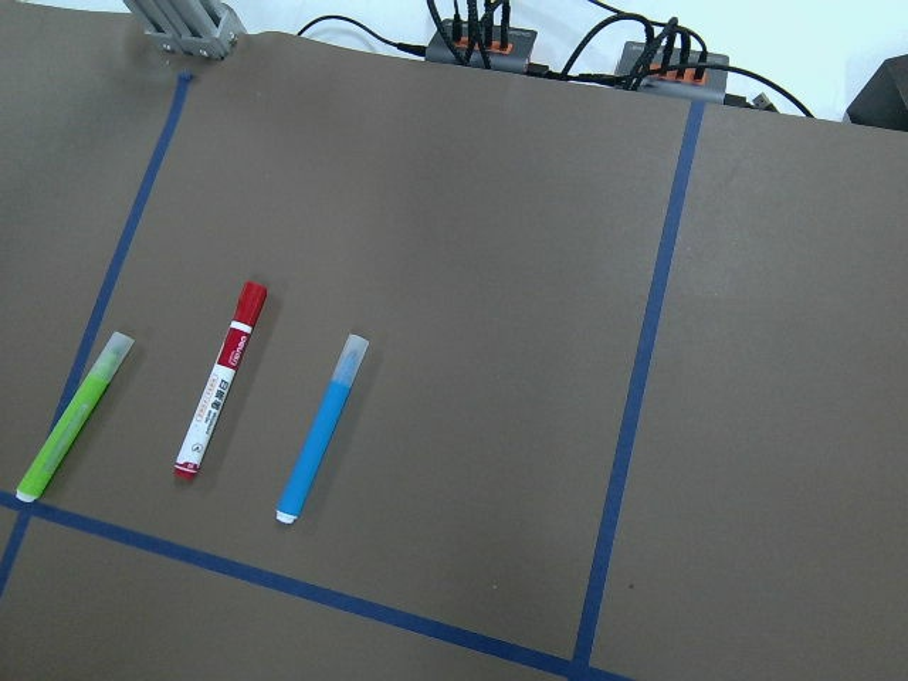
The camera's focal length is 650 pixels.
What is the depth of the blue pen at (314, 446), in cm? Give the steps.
True span ≈ 13.4 cm
Edge pixels: (283, 522), (359, 336)
Apparent span = √((359 − 283)² + (522 − 336)²) = 201 px
Distance from the camera = focal length × true span / apparent span = 650 × 13.4 / 201 = 43.3 cm
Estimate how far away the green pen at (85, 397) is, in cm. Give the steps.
True span ≈ 13.2 cm
Edge pixels: (23, 500), (124, 335)
Apparent span = √((124 − 23)² + (500 − 335)²) = 193 px
Distance from the camera = focal length × true span / apparent span = 650 × 13.2 / 193 = 44.5 cm
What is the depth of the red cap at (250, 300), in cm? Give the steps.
True span ≈ 2.9 cm
Edge pixels: (244, 322), (256, 284)
Apparent span = √((256 − 244)² + (322 − 284)²) = 40 px
Distance from the camera = focal length × true span / apparent span = 650 × 2.9 / 40 = 47.1 cm
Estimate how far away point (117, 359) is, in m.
0.480
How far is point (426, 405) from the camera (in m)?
0.450
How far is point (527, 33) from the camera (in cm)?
60.4
